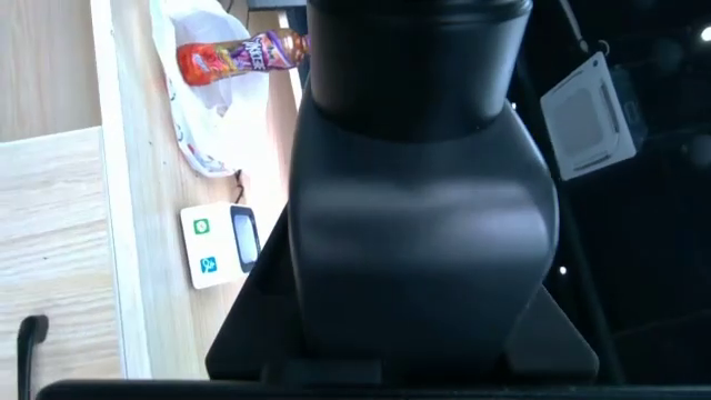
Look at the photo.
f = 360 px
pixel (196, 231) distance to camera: 0.43 meters
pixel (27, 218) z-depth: 0.32 meters
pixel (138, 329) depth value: 0.32 meters
